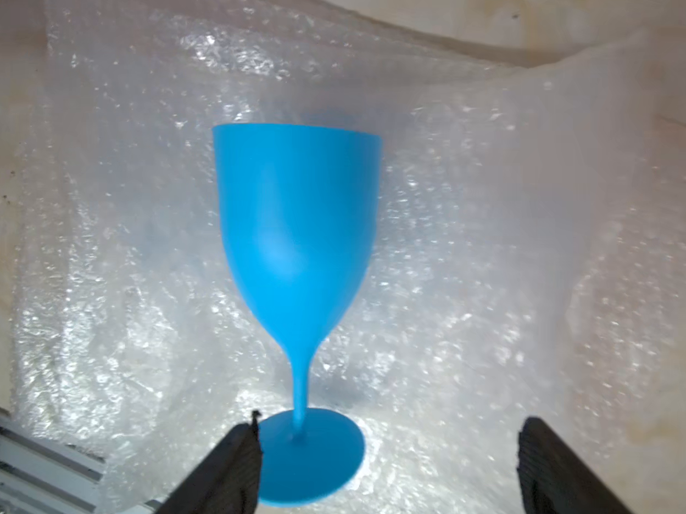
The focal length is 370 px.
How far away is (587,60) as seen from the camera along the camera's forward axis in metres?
0.214

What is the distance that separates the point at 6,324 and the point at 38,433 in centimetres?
8.7

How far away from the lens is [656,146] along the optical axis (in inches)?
8.28

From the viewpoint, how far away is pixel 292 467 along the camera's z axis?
195 millimetres

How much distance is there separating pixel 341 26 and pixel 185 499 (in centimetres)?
25.4

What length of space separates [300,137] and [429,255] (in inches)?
4.43

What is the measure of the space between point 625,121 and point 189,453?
36.8 cm

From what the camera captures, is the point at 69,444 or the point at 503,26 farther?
the point at 69,444

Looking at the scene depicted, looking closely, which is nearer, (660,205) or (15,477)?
(660,205)

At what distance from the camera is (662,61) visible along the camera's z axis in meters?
0.205

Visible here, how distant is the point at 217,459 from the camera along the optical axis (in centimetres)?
8.4

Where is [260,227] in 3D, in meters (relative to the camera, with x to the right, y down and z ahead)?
(-0.036, -0.013, 0.173)

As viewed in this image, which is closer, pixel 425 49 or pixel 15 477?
pixel 425 49

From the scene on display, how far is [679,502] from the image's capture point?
0.780ft

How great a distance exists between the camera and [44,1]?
289 mm

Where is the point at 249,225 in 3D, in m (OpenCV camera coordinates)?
(-0.042, -0.014, 0.175)

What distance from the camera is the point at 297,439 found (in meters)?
0.208

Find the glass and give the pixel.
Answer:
(296, 238)
